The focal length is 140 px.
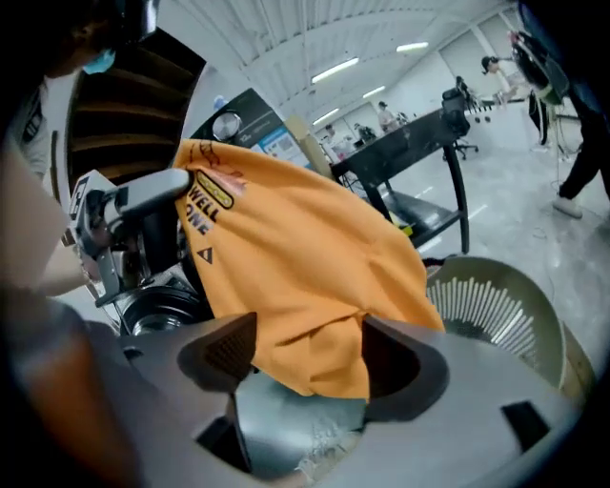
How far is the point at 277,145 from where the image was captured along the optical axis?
266 mm

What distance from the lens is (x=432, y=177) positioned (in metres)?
1.567

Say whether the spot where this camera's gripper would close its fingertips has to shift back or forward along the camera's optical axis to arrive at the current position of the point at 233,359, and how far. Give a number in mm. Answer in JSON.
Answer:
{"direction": "back", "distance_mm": 49}

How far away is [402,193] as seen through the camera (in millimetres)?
1016

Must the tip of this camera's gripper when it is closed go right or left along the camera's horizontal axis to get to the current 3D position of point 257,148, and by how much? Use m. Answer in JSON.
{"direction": "left", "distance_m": 0.100}

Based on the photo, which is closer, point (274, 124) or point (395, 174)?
point (274, 124)

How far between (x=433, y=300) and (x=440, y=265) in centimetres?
10.8

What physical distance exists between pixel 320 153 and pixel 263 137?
2.204 feet

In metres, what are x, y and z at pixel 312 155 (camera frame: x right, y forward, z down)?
(0.024, 0.749, -0.518)

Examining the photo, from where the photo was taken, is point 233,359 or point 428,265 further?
point 428,265

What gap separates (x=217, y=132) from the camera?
0.230 m

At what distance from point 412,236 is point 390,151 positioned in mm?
452

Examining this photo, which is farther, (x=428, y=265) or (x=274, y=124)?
(x=428, y=265)

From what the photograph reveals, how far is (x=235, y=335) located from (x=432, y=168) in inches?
116.67

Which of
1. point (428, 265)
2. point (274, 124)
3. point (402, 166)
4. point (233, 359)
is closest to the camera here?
point (233, 359)

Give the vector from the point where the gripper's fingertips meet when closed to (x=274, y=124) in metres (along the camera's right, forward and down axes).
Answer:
(-0.066, 0.144, -0.313)

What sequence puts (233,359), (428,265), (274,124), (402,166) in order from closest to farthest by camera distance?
(233,359) < (274,124) < (428,265) < (402,166)

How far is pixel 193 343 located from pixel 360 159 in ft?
1.868

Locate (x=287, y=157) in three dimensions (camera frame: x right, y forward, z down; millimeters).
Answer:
(-44, 277, -187)

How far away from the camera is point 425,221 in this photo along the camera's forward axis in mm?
656

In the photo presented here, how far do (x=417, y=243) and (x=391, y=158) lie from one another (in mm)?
433

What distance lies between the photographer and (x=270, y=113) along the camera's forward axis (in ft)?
0.792

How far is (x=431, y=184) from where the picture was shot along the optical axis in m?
1.478

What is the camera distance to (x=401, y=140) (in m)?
0.391

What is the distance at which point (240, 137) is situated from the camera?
251 millimetres

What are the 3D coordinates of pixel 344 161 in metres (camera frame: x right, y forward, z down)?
(0.131, 0.462, -0.300)

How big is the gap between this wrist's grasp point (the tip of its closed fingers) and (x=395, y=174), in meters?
0.573
